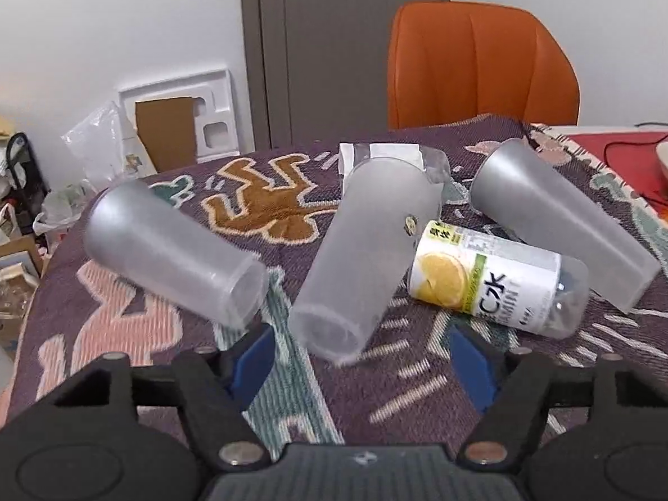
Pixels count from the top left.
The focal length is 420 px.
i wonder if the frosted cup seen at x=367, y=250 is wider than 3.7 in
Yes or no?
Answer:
no
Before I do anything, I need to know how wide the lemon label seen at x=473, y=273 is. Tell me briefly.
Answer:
It measures about 2.3 in.
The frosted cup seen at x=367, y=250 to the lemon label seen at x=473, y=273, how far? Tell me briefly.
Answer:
My estimate is 3.0 in.
